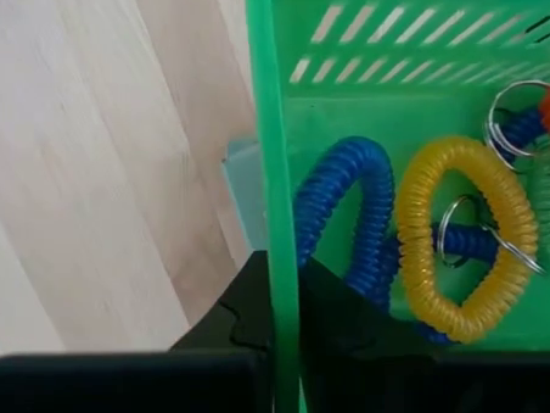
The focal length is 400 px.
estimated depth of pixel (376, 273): 0.16 m.
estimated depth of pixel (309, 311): 0.08 m.
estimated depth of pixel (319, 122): 0.18 m.
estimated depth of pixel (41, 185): 0.25 m.
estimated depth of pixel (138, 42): 0.24 m.
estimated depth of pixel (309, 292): 0.08 m.
